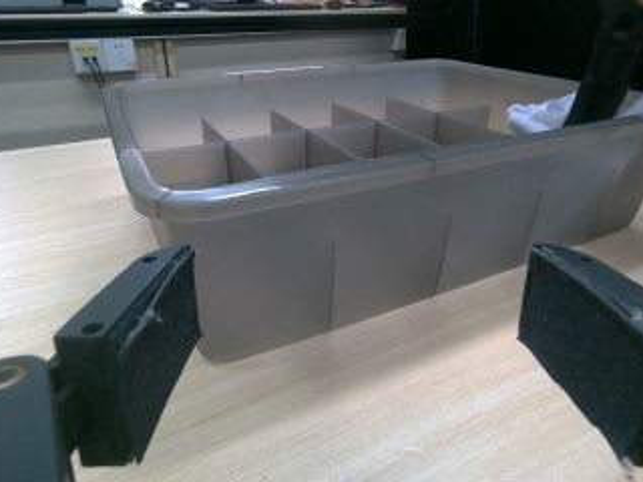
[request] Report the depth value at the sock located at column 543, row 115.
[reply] ~27.6 cm
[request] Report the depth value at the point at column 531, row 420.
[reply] ~15.7 cm
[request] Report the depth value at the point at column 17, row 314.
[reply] ~20.7 cm
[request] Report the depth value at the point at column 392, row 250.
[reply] ~18.7 cm
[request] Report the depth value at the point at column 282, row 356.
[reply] ~18.4 cm
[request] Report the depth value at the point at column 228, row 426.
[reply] ~15.4 cm
